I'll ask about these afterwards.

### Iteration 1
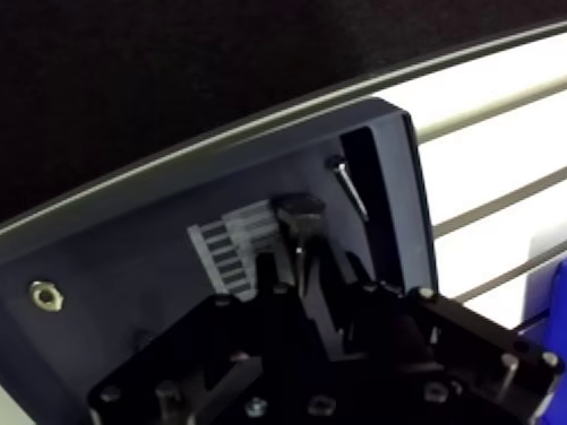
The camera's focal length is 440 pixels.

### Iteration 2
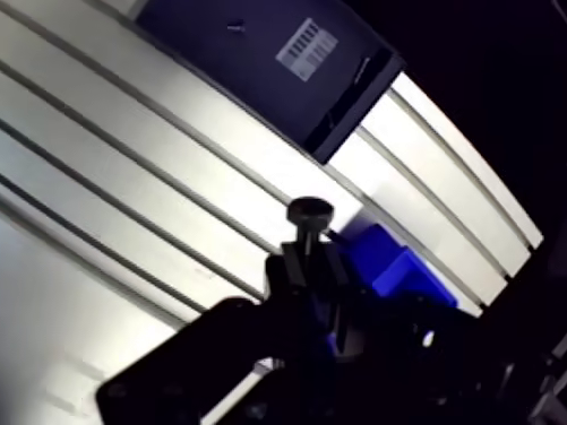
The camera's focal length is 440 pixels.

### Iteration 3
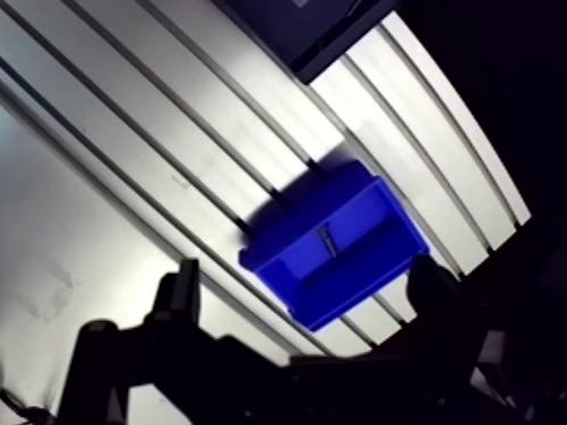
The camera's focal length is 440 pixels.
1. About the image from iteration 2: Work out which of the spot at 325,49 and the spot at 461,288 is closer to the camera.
From the camera's viewpoint, the closer of the spot at 325,49 and the spot at 461,288 is the spot at 325,49.
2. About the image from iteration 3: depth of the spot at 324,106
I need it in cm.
The spot at 324,106 sits 44.0 centimeters from the camera.
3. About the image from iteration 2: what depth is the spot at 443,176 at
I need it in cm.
The spot at 443,176 is at a depth of 44.9 centimeters.
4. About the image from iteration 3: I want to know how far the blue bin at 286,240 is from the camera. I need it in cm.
The blue bin at 286,240 sits 41.5 centimeters from the camera.
